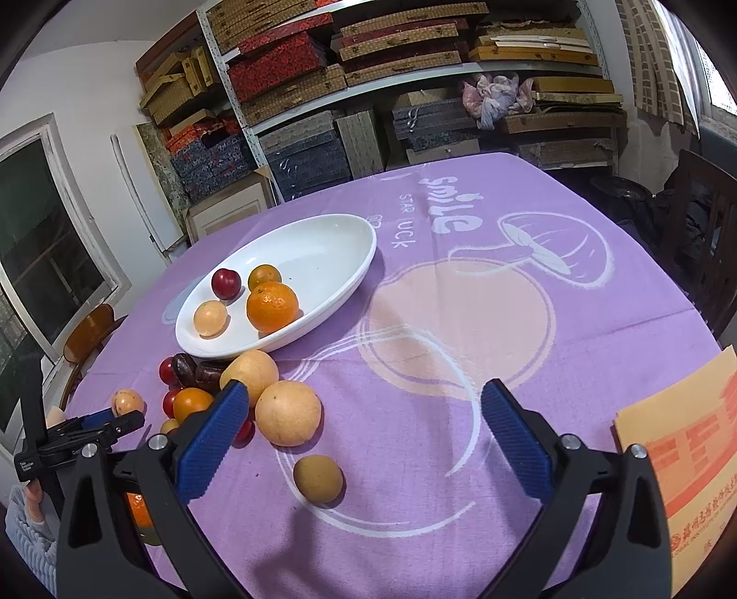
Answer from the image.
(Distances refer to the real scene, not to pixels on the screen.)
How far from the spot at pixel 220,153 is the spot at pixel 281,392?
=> around 163.2 centimeters
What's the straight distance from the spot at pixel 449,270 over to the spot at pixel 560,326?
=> around 12.1 centimeters
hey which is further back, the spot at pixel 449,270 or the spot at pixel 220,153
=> the spot at pixel 220,153
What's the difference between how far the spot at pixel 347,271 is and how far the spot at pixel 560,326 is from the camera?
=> around 12.9 centimeters
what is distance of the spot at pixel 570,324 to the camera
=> around 16.9 centimeters
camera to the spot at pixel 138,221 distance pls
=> around 115.1 centimeters
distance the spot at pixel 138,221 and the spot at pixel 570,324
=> around 177.3 centimeters
